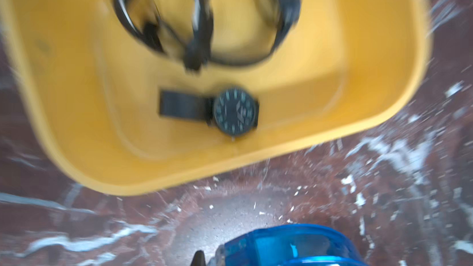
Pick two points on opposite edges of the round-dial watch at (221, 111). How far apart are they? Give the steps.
Actual size ~ 8.4 cm
Opposite edges: (159, 111), (258, 111)
Size in pixels = 258 - 159 = 99 px
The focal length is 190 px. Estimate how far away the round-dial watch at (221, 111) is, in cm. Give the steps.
Distance = focal length * actual size / size in pixels = 190 * 8.4 / 99 = 16.1 cm
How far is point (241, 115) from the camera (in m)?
0.169
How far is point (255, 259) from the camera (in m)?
0.067
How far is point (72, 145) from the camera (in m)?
0.121
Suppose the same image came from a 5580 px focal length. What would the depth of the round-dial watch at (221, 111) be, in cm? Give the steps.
Distance = focal length * actual size / size in pixels = 5580 * 8.4 / 99 = 473.5 cm
